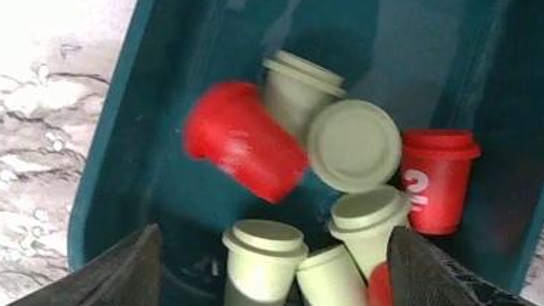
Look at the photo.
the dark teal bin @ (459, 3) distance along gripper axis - 15 cm.
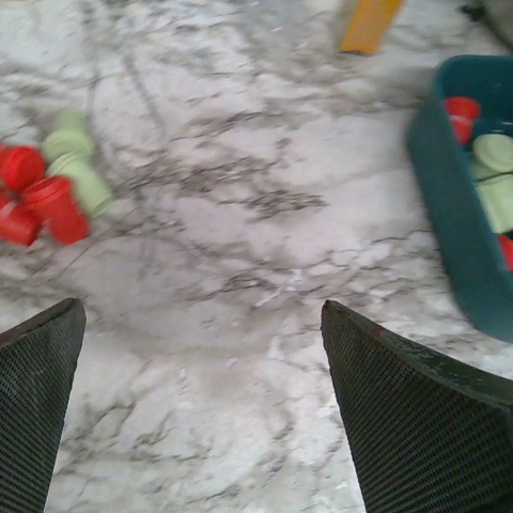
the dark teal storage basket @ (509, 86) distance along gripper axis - 28 cm.
